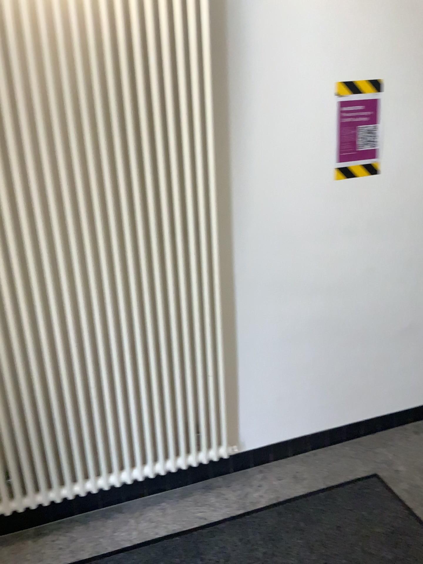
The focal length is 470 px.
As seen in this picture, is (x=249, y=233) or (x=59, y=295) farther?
(x=249, y=233)

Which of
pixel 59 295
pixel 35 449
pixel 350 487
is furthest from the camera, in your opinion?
pixel 350 487

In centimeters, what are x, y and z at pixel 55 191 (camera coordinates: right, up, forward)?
(-52, 28, 156)

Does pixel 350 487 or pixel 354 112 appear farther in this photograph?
pixel 350 487

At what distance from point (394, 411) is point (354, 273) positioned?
0.80 metres

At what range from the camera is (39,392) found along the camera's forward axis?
5.63 feet

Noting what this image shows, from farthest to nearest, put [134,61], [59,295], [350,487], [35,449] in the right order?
[350,487] → [35,449] → [59,295] → [134,61]

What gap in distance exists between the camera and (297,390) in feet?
6.98

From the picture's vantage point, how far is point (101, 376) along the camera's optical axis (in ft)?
5.85

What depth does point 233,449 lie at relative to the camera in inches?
81.7

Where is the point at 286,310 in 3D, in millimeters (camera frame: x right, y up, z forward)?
(323, -148, 1999)

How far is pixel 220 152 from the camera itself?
1.73 meters

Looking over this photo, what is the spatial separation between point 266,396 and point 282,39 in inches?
56.8

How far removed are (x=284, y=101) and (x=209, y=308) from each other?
0.83 metres

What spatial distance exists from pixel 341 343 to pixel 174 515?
3.35 ft

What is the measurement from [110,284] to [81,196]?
33 centimetres

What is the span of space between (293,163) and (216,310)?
647mm

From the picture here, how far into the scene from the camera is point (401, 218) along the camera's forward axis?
2.04m

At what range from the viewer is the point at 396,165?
1.96 m

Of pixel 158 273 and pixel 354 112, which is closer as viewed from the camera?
pixel 158 273

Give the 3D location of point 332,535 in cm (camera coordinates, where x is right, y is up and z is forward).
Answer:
(46, -98, 177)

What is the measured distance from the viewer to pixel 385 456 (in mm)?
2174

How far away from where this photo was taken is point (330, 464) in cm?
213
